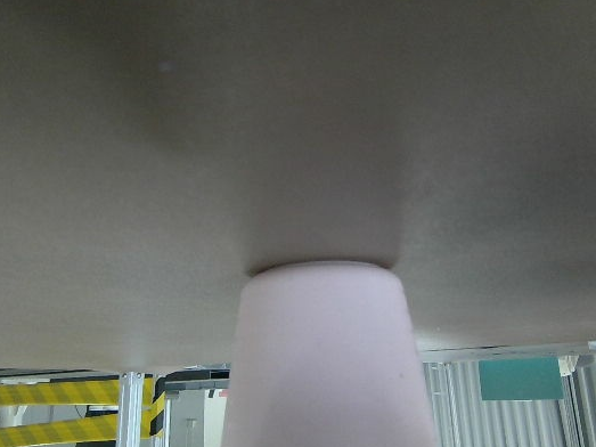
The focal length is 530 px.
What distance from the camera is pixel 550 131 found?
0.086 metres

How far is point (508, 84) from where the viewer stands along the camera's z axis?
7.1cm

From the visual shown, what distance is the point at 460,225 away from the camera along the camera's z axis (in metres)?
0.137

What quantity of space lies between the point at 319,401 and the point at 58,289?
0.114 m

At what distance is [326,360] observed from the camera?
15.1cm

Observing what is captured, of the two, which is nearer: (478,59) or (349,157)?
(478,59)

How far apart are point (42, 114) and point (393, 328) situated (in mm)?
119

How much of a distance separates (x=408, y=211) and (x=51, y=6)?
0.090m

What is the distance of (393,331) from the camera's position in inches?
6.39

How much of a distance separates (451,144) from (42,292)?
0.178 metres

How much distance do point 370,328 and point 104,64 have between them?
116mm

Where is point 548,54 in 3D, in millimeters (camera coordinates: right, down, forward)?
(31, -21, 65)

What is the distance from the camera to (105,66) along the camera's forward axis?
2.52 inches

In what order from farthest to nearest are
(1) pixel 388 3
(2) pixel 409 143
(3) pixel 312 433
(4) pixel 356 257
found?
(4) pixel 356 257
(3) pixel 312 433
(2) pixel 409 143
(1) pixel 388 3

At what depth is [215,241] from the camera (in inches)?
5.69

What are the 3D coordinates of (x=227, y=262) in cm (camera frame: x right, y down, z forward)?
(-2.2, 1.3, 17.0)

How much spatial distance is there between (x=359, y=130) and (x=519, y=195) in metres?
0.052

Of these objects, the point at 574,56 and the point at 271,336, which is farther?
the point at 271,336

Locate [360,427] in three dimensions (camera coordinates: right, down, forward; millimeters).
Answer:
(17, 54, 143)

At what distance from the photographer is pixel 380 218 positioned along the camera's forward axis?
0.129 meters

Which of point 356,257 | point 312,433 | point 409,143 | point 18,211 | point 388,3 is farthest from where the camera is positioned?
point 356,257

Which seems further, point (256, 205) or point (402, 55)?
point (256, 205)

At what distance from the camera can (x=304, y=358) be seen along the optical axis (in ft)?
0.500
